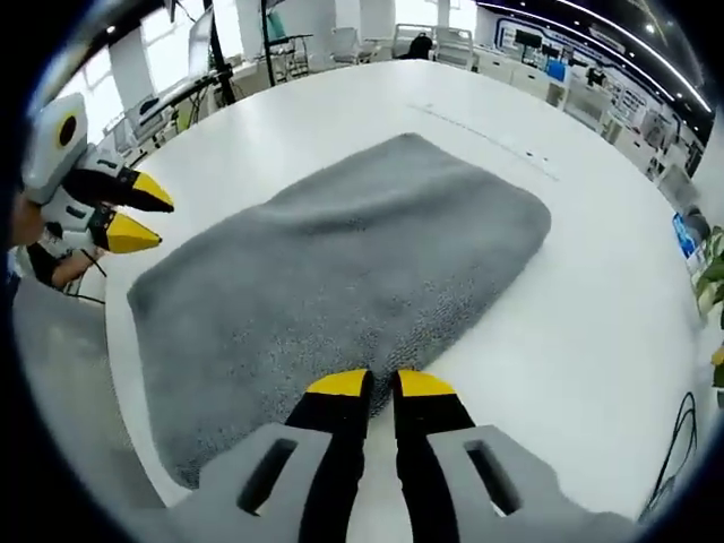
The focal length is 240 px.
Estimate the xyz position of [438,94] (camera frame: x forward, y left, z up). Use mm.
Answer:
(413, -139, 370)

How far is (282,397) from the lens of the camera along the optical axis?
0.376 feet

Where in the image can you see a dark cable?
(679, 441)

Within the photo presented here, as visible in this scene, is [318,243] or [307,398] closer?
[307,398]

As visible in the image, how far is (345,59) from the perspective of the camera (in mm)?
2256

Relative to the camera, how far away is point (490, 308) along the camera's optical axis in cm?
15.3

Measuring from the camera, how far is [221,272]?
159 mm

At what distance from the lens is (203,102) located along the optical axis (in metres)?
1.318

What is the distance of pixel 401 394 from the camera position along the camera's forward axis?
87mm

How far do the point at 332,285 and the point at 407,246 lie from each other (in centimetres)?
6.1

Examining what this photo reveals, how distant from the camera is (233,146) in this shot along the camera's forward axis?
30.4 cm

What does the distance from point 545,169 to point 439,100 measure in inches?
10.23

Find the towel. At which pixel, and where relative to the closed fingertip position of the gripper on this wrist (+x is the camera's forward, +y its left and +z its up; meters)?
(362,260), offset (0.038, 0.019, 0.058)

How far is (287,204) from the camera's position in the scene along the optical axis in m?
0.201

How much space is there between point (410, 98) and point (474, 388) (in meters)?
0.476

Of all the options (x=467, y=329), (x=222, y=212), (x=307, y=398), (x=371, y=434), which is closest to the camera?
(x=307, y=398)

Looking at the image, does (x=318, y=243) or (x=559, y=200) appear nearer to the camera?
(x=318, y=243)

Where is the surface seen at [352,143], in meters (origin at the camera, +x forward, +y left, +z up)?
(0.276, 0.028, 0.154)

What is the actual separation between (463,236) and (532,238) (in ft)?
0.225
